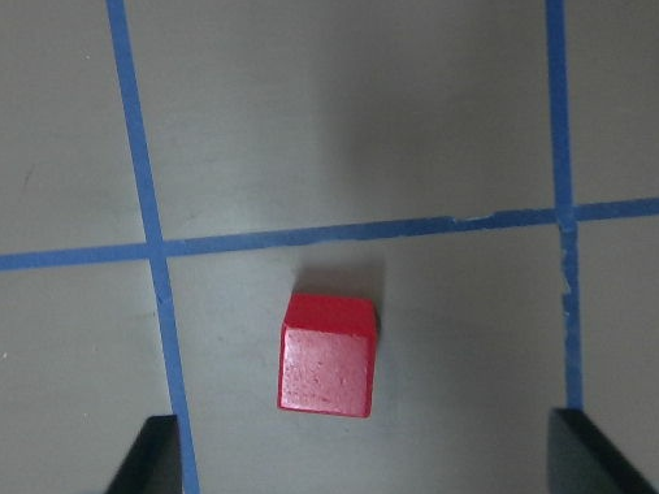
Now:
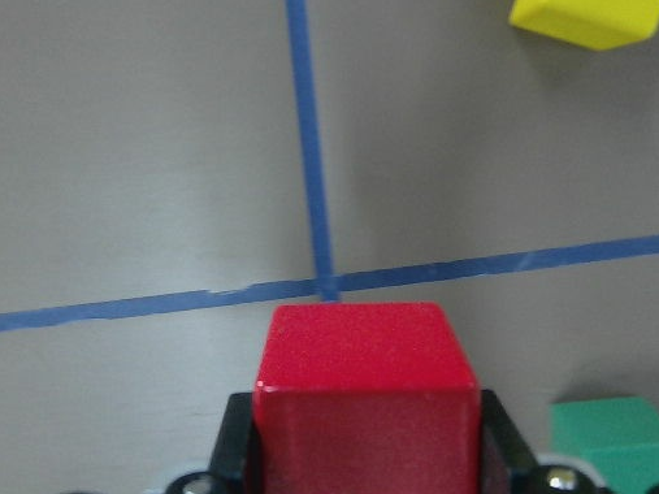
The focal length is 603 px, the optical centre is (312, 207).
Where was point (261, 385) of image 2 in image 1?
moved
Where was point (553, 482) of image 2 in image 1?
on the gripper
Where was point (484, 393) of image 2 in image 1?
on the gripper
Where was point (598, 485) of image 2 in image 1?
on the gripper
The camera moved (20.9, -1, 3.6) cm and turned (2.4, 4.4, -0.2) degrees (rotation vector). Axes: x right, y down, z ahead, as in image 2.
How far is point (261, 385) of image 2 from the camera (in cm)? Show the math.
Same point in image 1: it moved, so can't triangulate
Depth ≈ 13.3 cm
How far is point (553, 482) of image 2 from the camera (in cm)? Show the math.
Same point in image 1: it moves with the camera, so can't triangulate
Depth ≈ 10.8 cm
